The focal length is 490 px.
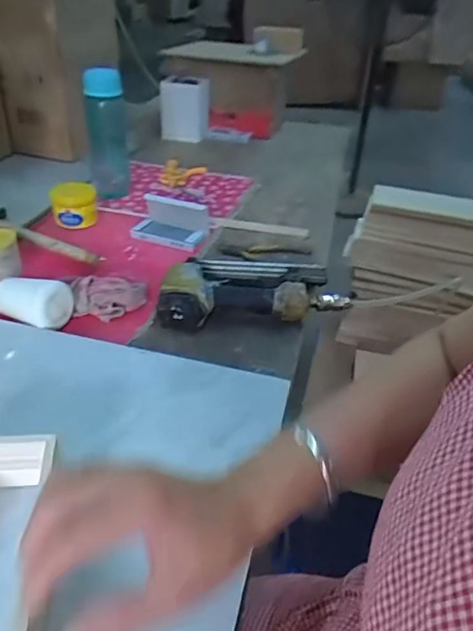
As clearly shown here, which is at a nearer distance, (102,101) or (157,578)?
(157,578)

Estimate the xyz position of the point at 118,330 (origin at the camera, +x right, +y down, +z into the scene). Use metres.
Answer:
(-0.161, 0.020, 0.670)

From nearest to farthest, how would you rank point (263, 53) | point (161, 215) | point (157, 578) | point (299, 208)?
point (157, 578), point (161, 215), point (299, 208), point (263, 53)

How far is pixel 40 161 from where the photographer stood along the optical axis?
46.77 inches

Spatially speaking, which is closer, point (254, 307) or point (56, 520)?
point (56, 520)

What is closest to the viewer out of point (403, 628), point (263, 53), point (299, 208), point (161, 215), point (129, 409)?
point (403, 628)

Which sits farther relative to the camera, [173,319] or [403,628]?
[173,319]

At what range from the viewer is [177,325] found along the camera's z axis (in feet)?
2.066

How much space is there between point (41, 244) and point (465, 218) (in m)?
0.761

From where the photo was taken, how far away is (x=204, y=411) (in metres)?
0.532

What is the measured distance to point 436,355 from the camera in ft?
1.209

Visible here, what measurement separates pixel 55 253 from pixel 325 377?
618 mm

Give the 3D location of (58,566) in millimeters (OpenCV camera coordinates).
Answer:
(-91, 128, 251)

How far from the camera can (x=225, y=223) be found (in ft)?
3.007

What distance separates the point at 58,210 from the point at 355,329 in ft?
2.101

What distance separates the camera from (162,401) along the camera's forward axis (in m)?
0.530

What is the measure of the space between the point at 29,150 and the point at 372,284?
34.20 inches

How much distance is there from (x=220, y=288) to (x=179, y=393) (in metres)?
0.174

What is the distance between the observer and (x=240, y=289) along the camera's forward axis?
0.662 metres

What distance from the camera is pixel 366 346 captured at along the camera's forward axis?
1.086 meters

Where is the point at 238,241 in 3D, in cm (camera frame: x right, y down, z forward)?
(0.3, -12.8, 85.5)

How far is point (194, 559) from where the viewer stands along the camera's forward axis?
26.7 cm

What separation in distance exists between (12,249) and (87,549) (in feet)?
1.939
